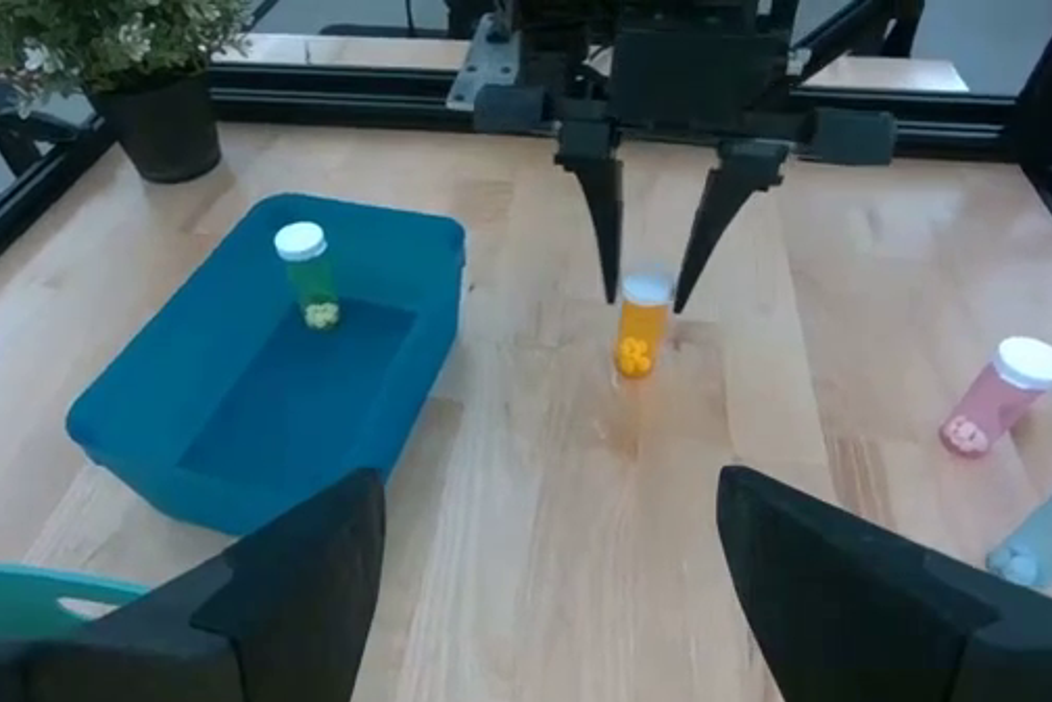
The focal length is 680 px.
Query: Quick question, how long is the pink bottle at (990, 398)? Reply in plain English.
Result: Measured end to end, the pink bottle at (990, 398) is approximately 0.066 m.
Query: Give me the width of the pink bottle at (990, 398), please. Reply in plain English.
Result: A grasp on the pink bottle at (990, 398) requires a jaw opening of about 0.026 m.
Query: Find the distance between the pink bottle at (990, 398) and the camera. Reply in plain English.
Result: The pink bottle at (990, 398) sits 0.308 m from the camera.
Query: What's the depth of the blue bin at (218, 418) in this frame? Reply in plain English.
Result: Relative to the camera, the blue bin at (218, 418) sits at a depth of 0.362 m.
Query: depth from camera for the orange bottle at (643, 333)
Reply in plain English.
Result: In camera coordinates, the orange bottle at (643, 333) has a depth of 0.351 m.
